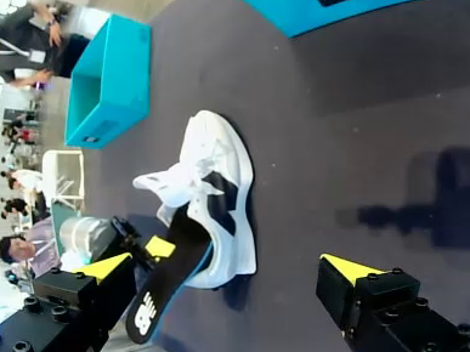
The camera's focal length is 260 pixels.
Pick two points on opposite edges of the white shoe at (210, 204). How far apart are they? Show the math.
Actual span ≈ 22.8 cm
Edges: (181, 149), (247, 274)
Span in the image = sqrt((247 - 181)^2 + (274 - 149)^2) = 141 px
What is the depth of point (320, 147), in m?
0.334
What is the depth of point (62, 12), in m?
4.957
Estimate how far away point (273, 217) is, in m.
0.377
